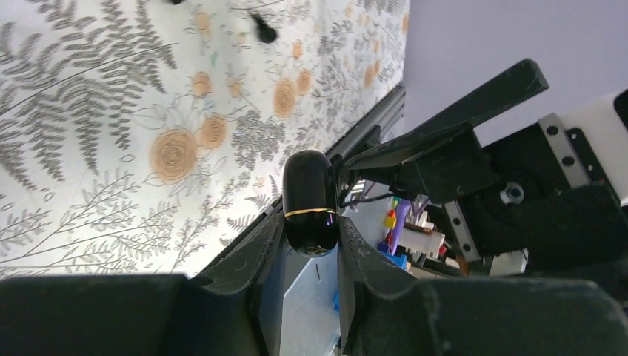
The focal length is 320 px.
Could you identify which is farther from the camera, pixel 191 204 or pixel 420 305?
pixel 191 204

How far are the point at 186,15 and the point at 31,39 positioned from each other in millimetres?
94

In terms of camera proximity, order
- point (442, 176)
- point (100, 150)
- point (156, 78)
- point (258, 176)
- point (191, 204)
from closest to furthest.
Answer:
point (100, 150) → point (156, 78) → point (442, 176) → point (191, 204) → point (258, 176)

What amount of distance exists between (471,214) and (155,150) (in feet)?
0.752

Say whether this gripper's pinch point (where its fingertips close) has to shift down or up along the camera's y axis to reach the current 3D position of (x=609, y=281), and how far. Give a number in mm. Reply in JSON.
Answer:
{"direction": "down", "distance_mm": 31}

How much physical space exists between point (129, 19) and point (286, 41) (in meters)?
0.165

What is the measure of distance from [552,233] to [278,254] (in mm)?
173

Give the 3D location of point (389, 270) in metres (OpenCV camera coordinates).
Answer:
(0.019, 0.023, 0.083)

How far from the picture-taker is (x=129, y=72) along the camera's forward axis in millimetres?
190

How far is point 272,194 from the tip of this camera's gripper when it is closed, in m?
0.221

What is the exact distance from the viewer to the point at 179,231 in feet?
0.835

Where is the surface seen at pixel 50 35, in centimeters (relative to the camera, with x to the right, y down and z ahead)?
(-12.8, -7.0, 15.3)

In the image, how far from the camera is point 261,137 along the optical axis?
1.054 ft

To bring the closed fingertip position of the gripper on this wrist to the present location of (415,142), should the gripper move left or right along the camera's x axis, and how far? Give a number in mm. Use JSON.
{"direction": "right", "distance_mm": 64}

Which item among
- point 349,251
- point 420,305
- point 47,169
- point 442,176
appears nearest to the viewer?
point 420,305

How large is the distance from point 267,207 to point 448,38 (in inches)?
23.21

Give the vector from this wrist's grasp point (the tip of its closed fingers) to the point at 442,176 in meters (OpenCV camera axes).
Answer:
(0.095, -0.022, 0.082)

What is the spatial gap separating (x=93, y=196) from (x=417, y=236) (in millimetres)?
1066

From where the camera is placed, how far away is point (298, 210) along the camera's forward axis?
0.123 metres

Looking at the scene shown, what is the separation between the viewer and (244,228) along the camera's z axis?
332 mm

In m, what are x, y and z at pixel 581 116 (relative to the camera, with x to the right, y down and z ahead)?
(0.156, -0.038, 0.185)

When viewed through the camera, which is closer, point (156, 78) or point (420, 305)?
point (420, 305)

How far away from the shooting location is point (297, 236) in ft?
0.411

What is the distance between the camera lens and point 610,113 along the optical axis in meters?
0.178

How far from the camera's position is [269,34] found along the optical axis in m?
0.280

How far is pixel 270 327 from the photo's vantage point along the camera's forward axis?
89 mm

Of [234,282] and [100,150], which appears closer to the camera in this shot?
[234,282]
